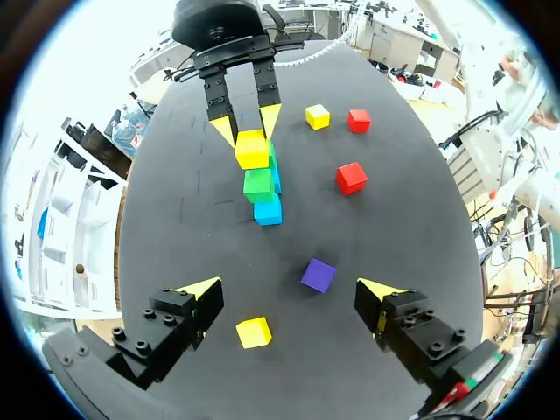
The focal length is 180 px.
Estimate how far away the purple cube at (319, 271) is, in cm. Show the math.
True span ~ 3.2 cm
Opposite edges: (312, 289), (324, 262)
Span in the image = sqrt((324 - 312)**2 + (289 - 262)**2) = 30 px
Depth = focal length * true span / span in the image = 180 * 3.2 / 30 = 19.2 cm
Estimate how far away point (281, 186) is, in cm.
26.2
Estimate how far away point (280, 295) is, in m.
0.214
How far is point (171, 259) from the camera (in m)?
0.240
